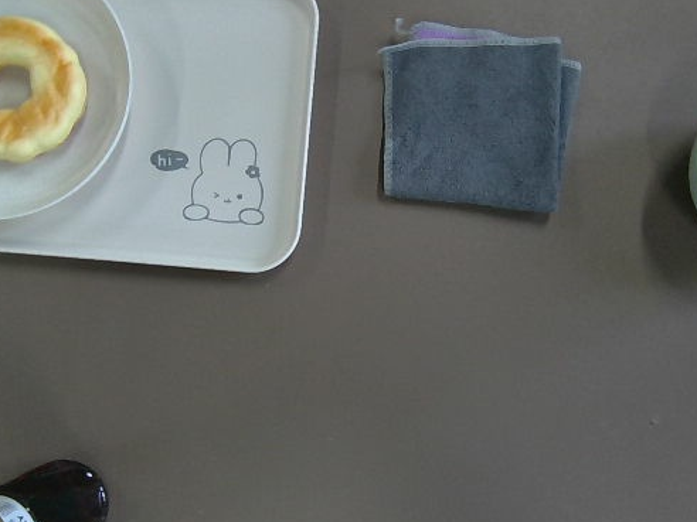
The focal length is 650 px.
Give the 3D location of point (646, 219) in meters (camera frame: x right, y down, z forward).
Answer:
(0.209, -0.029, 0.466)

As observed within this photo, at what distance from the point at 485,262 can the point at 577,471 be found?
0.514ft

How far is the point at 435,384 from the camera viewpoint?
460 millimetres

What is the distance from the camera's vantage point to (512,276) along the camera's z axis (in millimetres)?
466

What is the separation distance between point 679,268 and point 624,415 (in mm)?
109

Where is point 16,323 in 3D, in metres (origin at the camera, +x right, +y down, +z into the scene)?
(-0.245, 0.046, 0.476)

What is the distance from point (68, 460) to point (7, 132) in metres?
0.237

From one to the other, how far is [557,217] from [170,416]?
1.018ft

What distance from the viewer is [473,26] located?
0.486 metres

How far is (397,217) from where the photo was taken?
47.4cm

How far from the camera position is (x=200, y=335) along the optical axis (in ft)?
1.541

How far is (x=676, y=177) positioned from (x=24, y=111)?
1.511 feet

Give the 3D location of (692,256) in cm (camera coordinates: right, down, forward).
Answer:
(23.9, -0.3, 46.2)

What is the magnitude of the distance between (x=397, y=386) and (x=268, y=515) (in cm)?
12.8

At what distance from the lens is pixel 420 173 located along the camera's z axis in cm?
46.3

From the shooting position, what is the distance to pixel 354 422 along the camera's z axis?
1.506 ft

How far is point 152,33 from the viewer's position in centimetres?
49.3

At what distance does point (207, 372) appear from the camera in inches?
18.38
